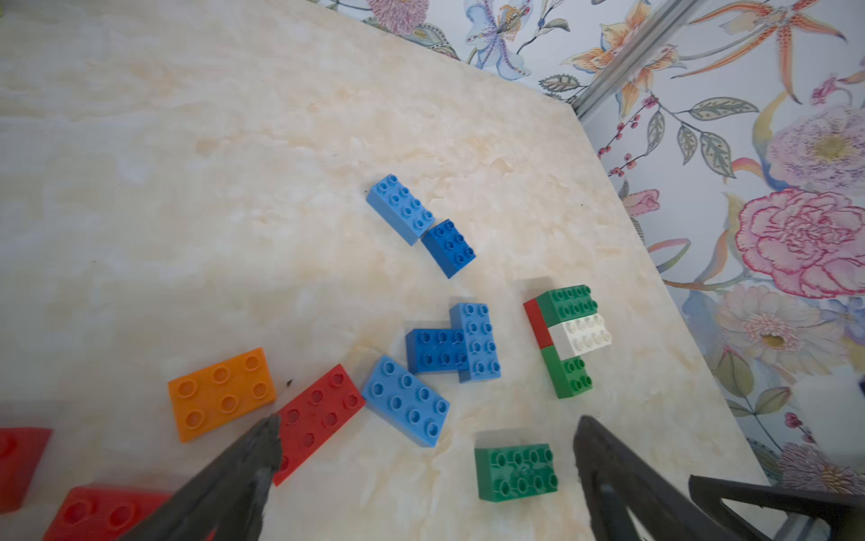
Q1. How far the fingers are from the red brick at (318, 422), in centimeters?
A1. About 11.8 centimeters straight-line.

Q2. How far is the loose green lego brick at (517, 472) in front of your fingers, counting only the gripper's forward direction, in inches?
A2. 2.9 inches from the fingertips.

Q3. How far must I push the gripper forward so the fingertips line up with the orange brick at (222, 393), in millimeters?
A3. Looks like 59 millimeters.

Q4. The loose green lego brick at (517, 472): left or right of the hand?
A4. My answer: right.

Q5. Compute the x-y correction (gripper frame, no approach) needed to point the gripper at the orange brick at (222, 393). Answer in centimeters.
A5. The gripper should go 11.6 centimeters left and 4.9 centimeters down.

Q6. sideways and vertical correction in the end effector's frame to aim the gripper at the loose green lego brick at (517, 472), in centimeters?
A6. You'd move 6.6 centimeters right and 14.4 centimeters down.

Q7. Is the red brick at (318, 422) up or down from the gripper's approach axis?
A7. In gripper coordinates, the vertical direction toward the red brick at (318, 422) is down.

